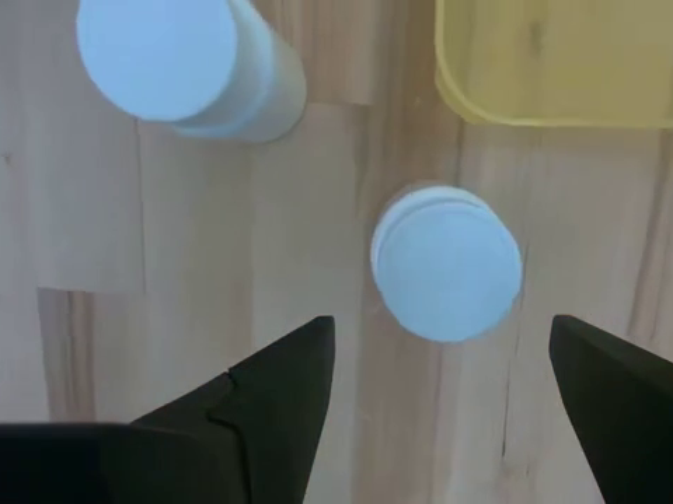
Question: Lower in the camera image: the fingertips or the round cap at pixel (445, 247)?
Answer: The fingertips.

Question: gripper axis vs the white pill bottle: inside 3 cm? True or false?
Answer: False.

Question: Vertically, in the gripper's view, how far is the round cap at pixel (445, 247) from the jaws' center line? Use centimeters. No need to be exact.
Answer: Up 2 cm.

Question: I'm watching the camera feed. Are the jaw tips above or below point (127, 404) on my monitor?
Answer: Above.

